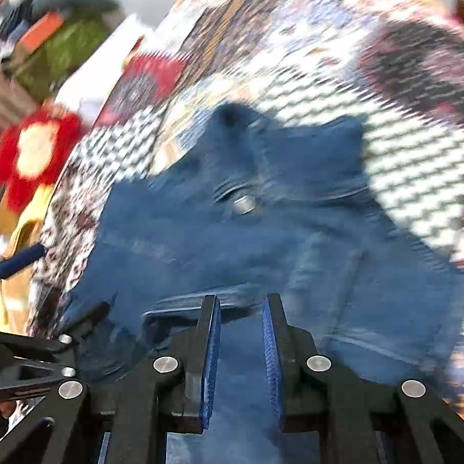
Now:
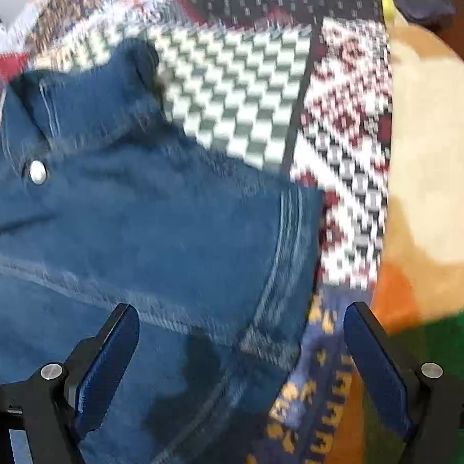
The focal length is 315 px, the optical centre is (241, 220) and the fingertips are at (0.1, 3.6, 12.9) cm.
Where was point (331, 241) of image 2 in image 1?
out of view
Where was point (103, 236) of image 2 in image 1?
[313, 277]
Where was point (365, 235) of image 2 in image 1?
out of view
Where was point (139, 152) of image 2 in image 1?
[350, 216]
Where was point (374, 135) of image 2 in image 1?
out of view
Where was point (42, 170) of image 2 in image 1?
[252, 204]
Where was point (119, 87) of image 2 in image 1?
[341, 157]
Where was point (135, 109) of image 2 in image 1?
[355, 180]
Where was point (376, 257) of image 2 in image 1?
out of view
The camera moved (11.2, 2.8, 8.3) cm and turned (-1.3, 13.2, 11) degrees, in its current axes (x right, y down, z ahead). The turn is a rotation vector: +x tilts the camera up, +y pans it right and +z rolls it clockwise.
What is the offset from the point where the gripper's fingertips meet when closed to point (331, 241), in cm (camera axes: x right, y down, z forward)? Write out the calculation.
In image 1: out of view, so can't triangulate
Depth ~ 18.3 cm
Right of the camera ~ 5.4 cm
Down from the camera ~ 1.3 cm
From the fingertips = (right, down, depth) - fingertips = (5.4, 1.3, 18.3) - (0.1, 3.6, 12.9) = (5.3, -2.3, 5.4) cm
Between the fingers? no
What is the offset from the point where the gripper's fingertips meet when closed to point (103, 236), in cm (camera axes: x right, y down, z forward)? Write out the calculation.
In image 1: (313, 277)
Lens distortion: too large to triangulate
Depth ~ 21.9 cm
Right of the camera ~ -10.3 cm
Down from the camera ~ 1.2 cm
From the fingertips = (right, down, depth) - fingertips = (-10.3, 1.2, 21.9) - (0.1, 3.6, 12.9) = (-10.4, -2.4, 9.0) cm
Between the fingers? no
